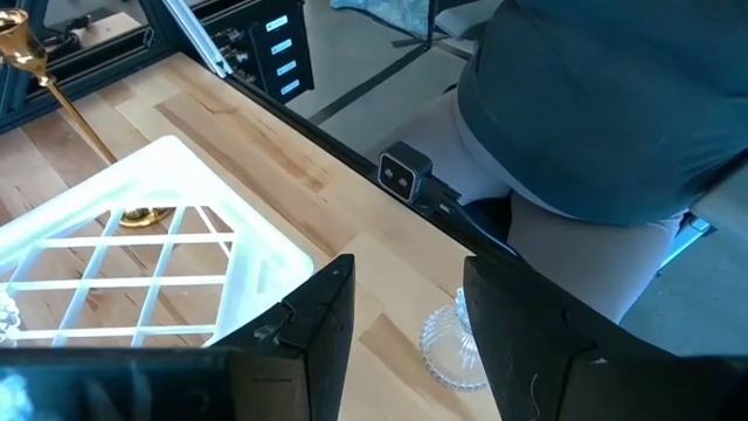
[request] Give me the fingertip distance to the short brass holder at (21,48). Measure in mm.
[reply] 319 mm
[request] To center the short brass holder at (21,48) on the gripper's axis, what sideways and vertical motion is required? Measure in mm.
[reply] left 252 mm; up 74 mm
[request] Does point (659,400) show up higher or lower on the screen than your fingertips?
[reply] lower
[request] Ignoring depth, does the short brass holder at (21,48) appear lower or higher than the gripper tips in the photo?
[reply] higher
